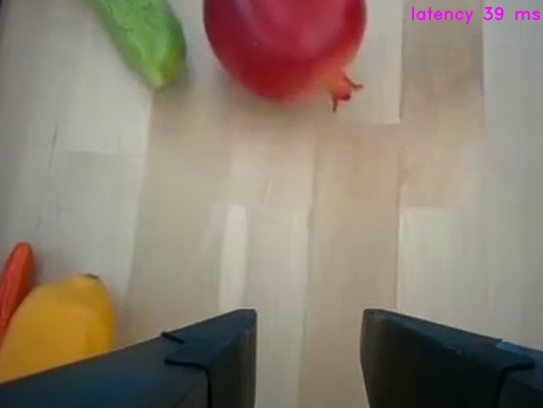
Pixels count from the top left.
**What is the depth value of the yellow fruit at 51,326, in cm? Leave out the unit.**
22.6

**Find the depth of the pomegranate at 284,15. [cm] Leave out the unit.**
25.0

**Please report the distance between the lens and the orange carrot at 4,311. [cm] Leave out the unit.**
25.3

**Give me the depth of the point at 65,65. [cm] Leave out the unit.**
31.6

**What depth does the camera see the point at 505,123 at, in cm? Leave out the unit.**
30.7

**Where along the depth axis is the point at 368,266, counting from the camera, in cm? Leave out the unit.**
27.9

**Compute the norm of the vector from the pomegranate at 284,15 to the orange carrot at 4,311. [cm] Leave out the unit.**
19.3

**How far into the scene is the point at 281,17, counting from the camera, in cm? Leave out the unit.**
25.0

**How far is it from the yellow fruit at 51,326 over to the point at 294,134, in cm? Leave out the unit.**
16.1

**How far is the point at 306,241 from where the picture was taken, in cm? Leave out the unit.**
28.3

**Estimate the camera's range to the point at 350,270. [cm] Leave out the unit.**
27.8

